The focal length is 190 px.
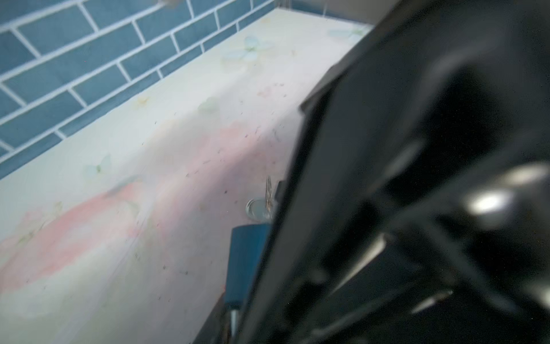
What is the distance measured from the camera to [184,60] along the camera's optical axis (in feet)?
1.492

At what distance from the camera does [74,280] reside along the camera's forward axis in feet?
0.692

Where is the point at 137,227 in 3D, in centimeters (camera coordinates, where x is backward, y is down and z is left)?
(-23.6, 4.5, 16.0)

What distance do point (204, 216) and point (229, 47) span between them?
0.403 m

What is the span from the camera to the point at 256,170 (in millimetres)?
262

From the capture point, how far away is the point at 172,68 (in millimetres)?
444

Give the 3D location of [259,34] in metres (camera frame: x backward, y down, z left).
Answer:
(-0.469, -0.349, 0.019)

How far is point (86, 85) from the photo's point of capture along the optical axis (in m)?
0.348

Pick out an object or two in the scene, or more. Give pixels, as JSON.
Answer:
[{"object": "blue padlock", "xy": [247, 261]}]

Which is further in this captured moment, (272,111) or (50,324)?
(272,111)

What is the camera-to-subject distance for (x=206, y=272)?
0.659 ft

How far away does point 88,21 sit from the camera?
313 millimetres

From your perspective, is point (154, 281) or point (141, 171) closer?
point (154, 281)

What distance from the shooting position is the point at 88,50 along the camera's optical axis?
32.9 centimetres

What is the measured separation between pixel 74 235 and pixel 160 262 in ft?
0.423

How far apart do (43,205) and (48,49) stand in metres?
0.224

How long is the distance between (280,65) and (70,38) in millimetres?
349

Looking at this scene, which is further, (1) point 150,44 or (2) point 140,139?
(1) point 150,44
